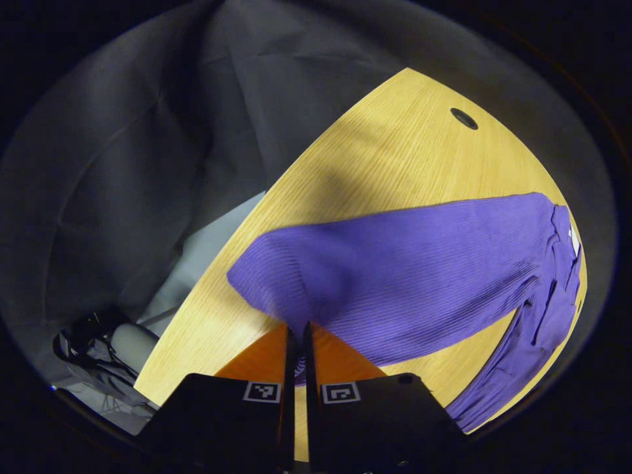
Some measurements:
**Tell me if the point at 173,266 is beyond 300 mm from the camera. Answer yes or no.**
yes

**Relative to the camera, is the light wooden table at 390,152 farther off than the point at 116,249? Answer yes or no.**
no

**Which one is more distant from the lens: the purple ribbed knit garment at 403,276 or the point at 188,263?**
the point at 188,263

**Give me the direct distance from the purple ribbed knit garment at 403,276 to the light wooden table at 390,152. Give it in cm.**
12.4 cm

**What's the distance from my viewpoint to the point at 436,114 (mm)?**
207 mm

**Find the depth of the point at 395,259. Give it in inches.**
6.1 in

